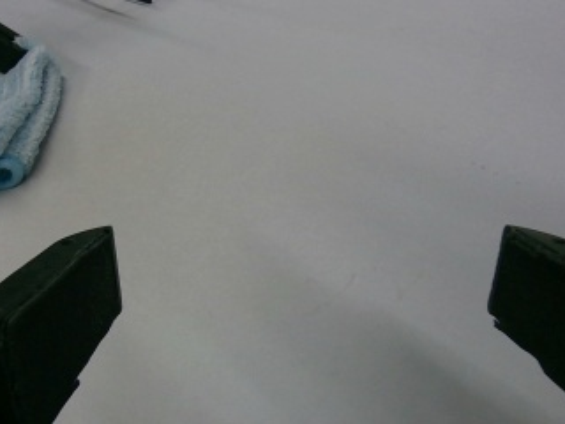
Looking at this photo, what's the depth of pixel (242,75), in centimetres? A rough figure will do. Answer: 25 centimetres or so.
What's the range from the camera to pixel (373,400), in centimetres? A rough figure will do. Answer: About 12 centimetres from the camera.
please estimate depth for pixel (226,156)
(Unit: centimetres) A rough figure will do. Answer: Close to 21 centimetres.
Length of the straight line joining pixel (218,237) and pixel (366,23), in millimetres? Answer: Straight line: 192 millimetres.
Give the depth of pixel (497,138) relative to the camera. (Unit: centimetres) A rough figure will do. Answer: Depth: 18 centimetres.
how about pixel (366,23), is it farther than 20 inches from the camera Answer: no
